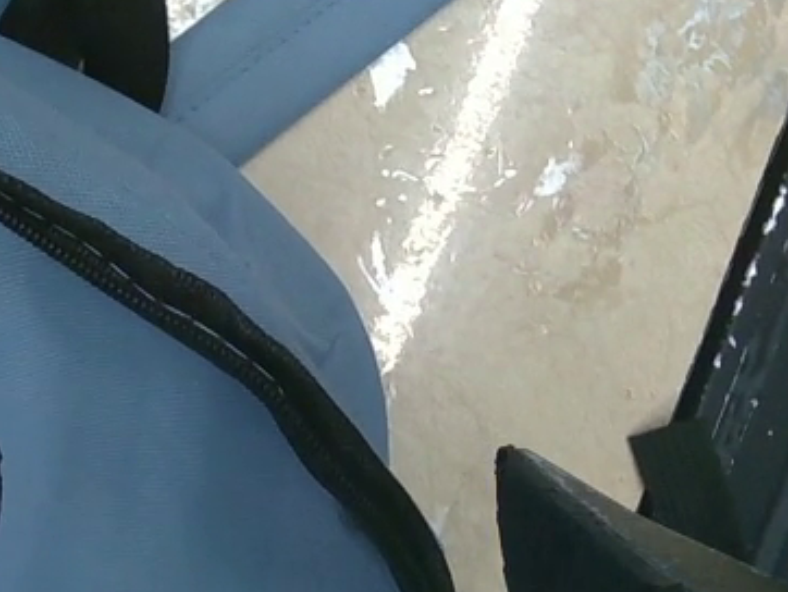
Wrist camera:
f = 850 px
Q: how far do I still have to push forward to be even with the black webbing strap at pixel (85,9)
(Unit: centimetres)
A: 12.9 centimetres more.
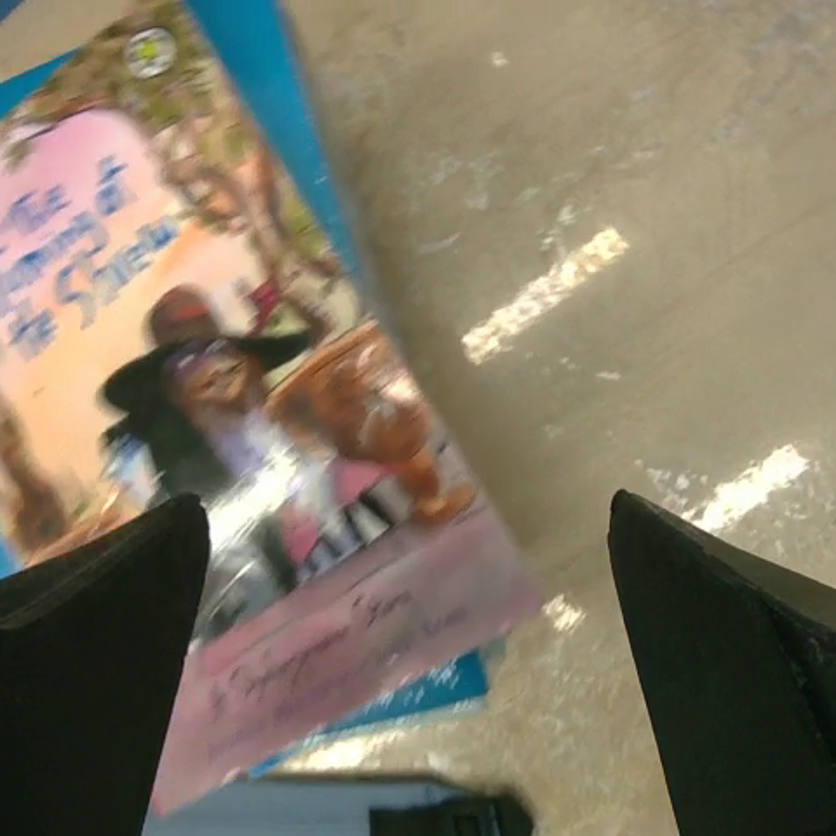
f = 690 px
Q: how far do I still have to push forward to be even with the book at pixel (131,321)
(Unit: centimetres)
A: 6.4 centimetres more.
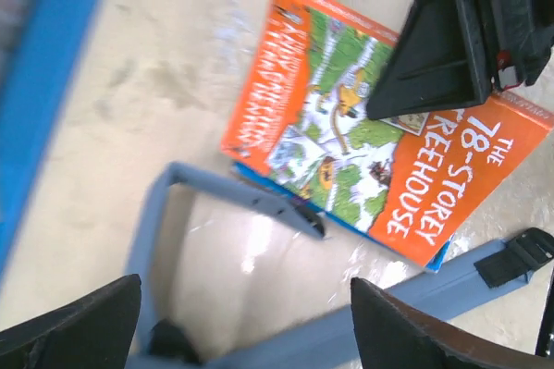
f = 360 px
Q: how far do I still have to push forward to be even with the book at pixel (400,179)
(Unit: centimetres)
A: 12.1 centimetres more.
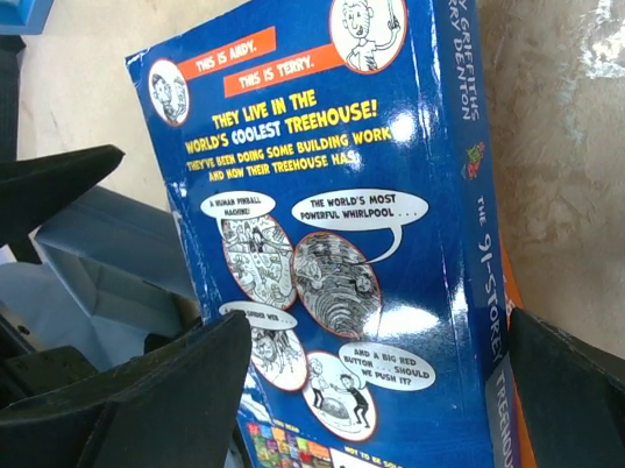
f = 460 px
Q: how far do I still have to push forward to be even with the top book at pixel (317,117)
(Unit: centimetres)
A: 3.6 centimetres more.
